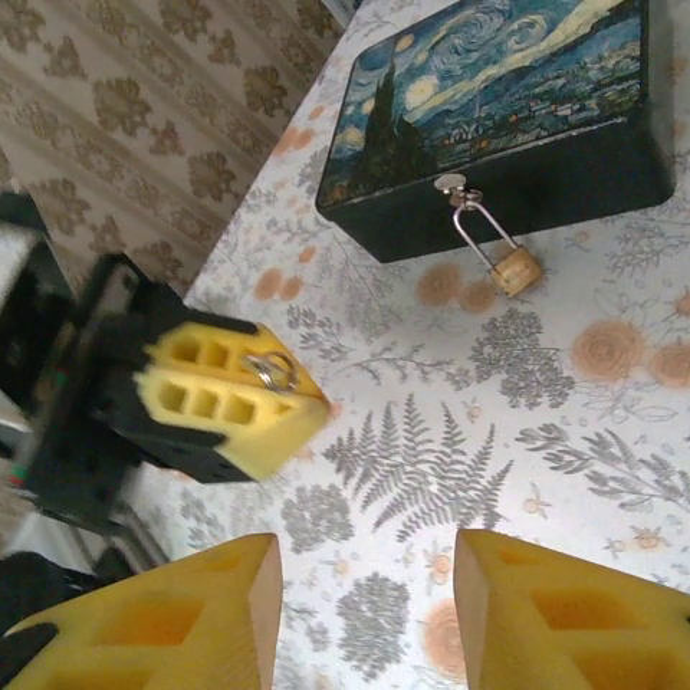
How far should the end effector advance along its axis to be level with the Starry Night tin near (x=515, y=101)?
317 millimeters
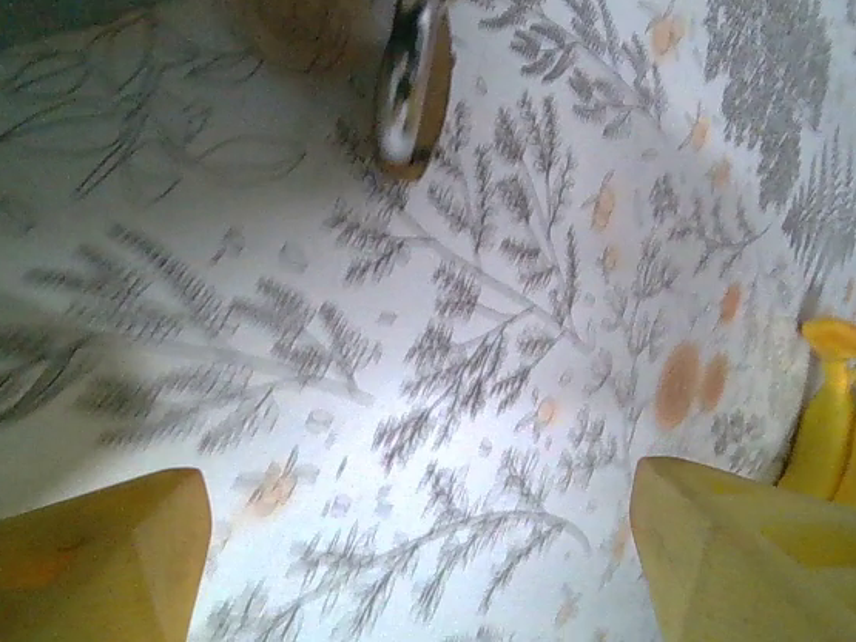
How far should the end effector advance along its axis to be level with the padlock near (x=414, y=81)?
38 millimeters
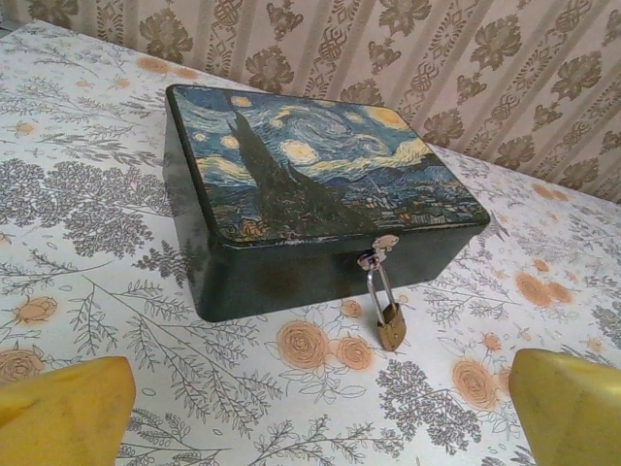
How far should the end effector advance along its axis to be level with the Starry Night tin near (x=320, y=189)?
191 millimeters
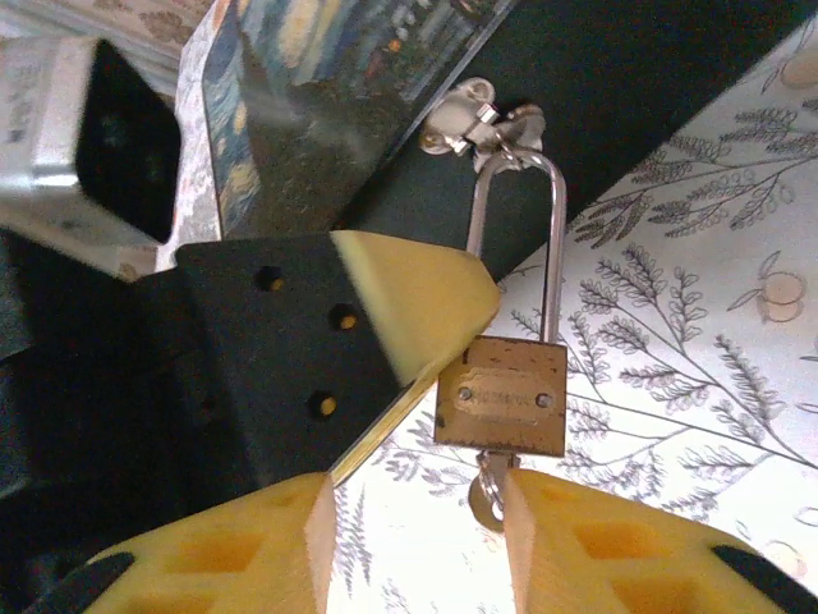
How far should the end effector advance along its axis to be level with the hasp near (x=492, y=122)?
68 millimeters
